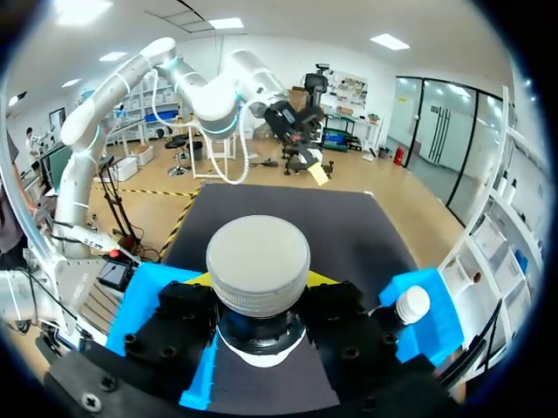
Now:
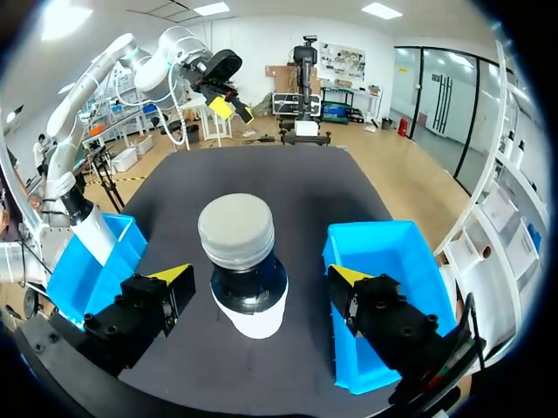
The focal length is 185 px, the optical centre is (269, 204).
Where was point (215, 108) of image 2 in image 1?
[312, 172]
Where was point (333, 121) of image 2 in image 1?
[332, 148]
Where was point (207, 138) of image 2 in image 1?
[209, 156]
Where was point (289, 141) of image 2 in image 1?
[293, 168]
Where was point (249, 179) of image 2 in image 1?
[305, 228]
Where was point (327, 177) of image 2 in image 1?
[365, 226]
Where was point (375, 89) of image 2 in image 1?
[374, 118]
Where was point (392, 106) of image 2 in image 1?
[390, 135]
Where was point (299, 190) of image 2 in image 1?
[349, 240]
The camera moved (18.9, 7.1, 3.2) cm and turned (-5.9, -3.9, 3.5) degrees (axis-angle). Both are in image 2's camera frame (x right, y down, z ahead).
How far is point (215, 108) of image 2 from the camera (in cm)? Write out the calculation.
Same point in image 1: (312, 172)
Lens distortion: too large to triangulate
Depth by eye ≈ 28.2 cm
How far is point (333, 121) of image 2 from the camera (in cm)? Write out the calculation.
Same point in image 1: (332, 148)
Lens distortion: too large to triangulate
Depth by eye ≈ 336.1 cm
